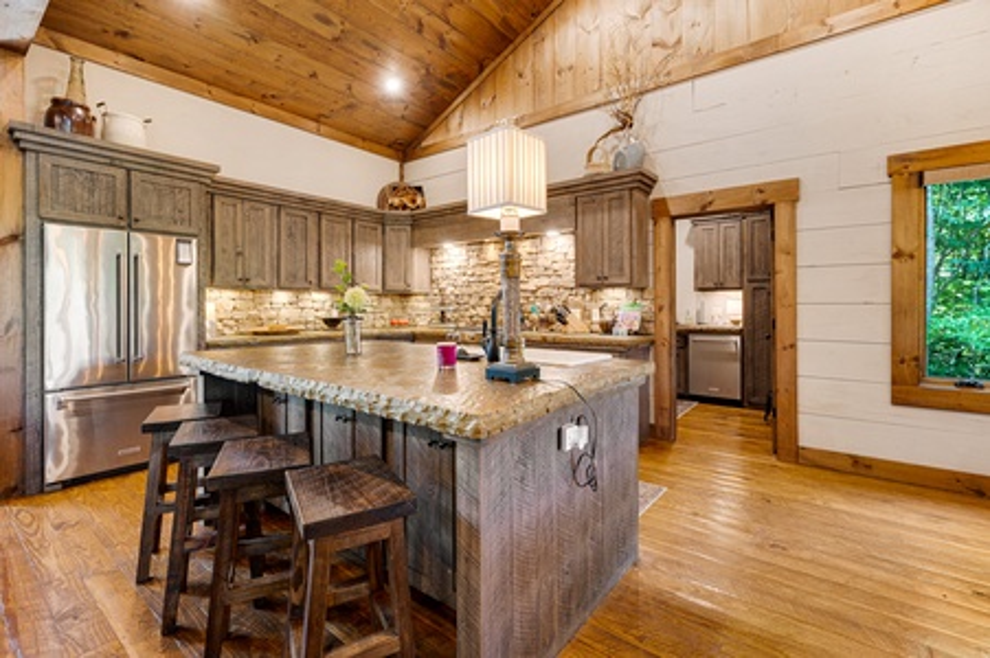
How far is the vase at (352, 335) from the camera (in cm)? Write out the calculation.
Opposite edges: (352, 315), (352, 355)
Real size ≈ 22.3 cm
Size in the image = 355 - 315 = 40 px
Focal length ≈ 470 px
Depth = focal length * real size / size in the image = 470 * 22.3 / 40 = 262.0 cm
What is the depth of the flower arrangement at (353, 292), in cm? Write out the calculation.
Opposite edges: (342, 259), (347, 317)
Real size ≈ 32.0 cm
Size in the image = sqrt((347 - 342)^2 + (317 - 259)^2) = 58 px
Depth = focal length * real size / size in the image = 470 * 32.0 / 58 = 259.3 cm
